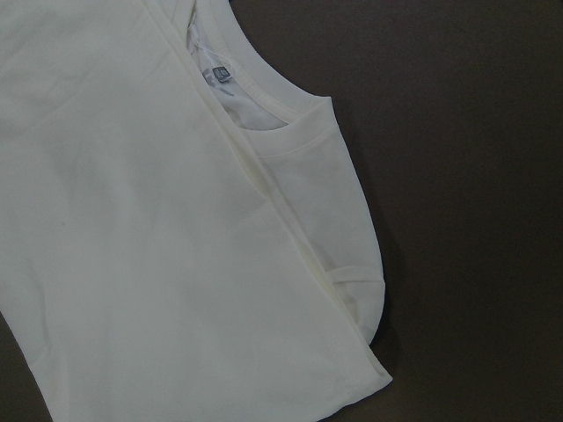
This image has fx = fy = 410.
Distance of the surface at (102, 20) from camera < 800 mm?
yes
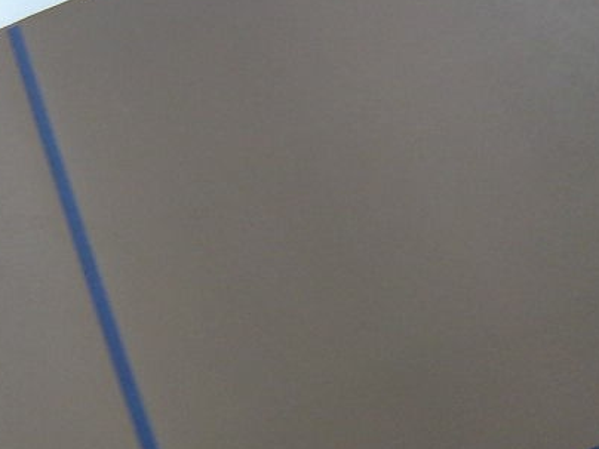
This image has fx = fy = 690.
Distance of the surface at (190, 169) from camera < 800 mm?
yes
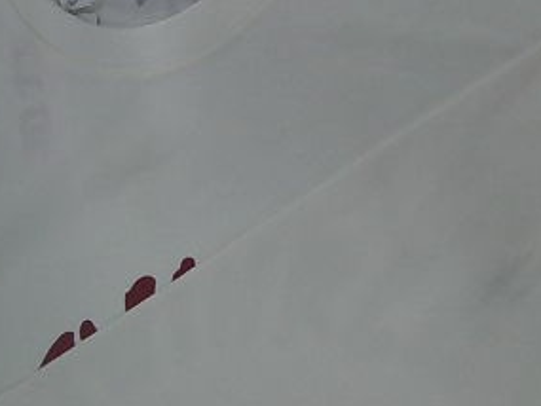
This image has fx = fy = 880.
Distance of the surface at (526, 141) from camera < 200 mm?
no
